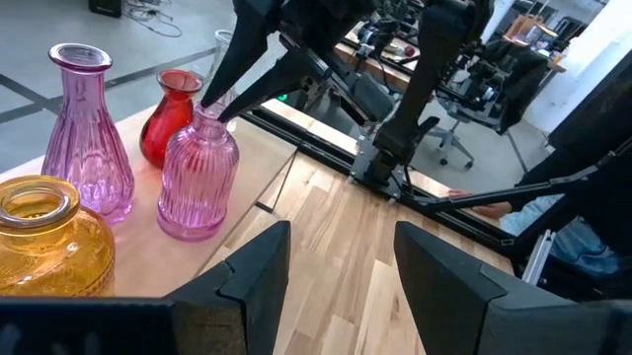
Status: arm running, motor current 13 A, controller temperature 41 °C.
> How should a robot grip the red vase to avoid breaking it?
Gently, with light pressure.
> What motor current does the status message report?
13 A
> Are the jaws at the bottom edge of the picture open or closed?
The gripper at the bottom is open.
> find the forward offset of the tall fluted pink vase at x=88, y=128 from the fingertips along the gripper's axis
roughly 13.9 cm
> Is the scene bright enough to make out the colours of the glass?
Yes, it's well lit.
